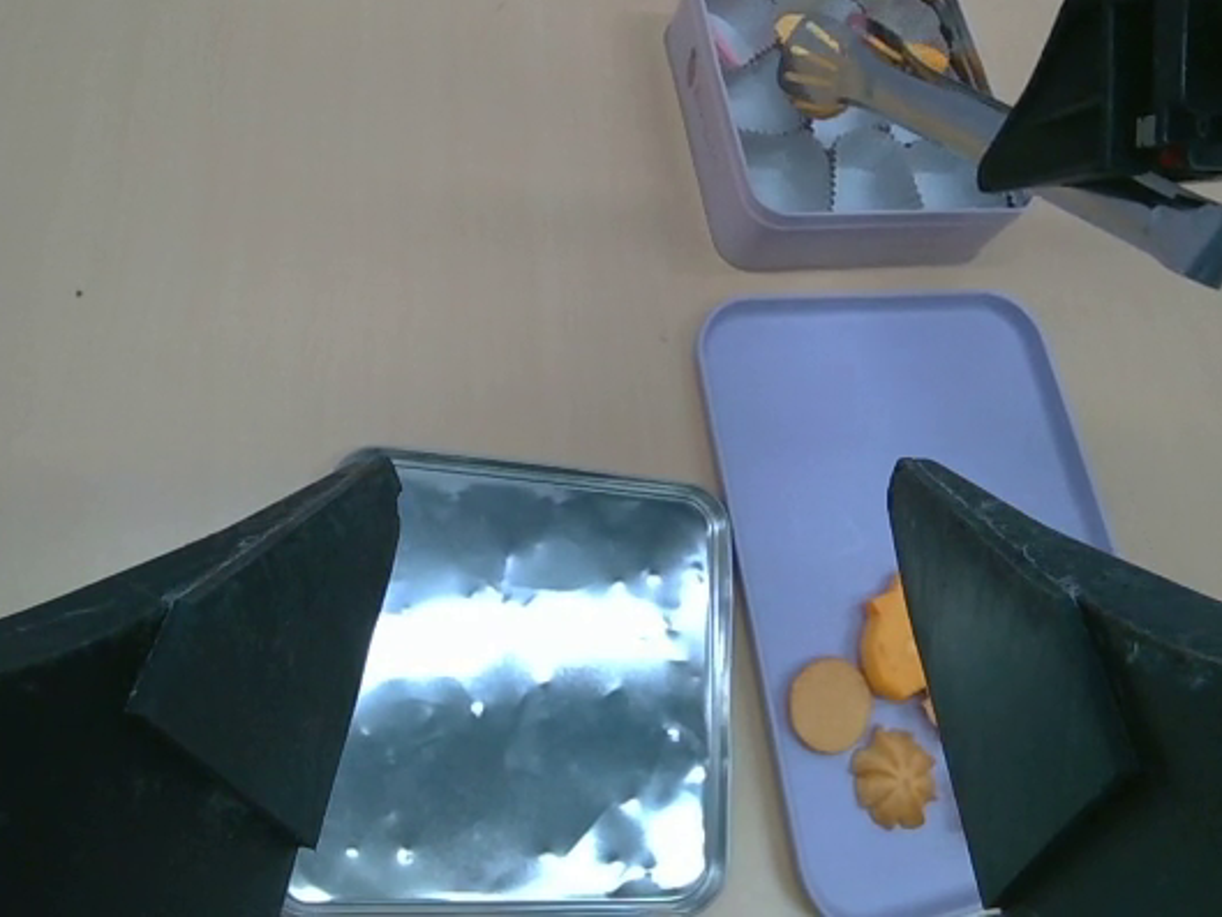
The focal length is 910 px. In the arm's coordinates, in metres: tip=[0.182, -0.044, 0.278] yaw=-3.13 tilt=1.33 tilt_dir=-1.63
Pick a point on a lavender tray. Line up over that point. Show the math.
Lavender tray: at (823, 386)
Going straight down, the gripper lands at: (493, 666)
Offset right in the image ≈ 0.164 m
Offset up in the image ≈ 0.150 m
Image right, in the arm's axes = (cos(yaw), sin(yaw)) = (cos(-3.13), sin(-3.13)) = (-1.000, -0.012)
Image up, in the arm's axes = (-sin(yaw), cos(yaw)) = (0.012, -1.000)
Move = offset right × image right + offset up × image up = 0.164 × (-1.000, -0.012) + 0.150 × (0.012, -1.000) = (-0.162, -0.152) m
Goal = tip + move = (0.182, -0.044) + (-0.162, -0.152) = (0.020, -0.196) m
Distance to move = √((-0.162)² + (-0.152)²) = 0.222 m
Lined up already (within 0.02 m)? 0.222 ≥ 0.02, so no
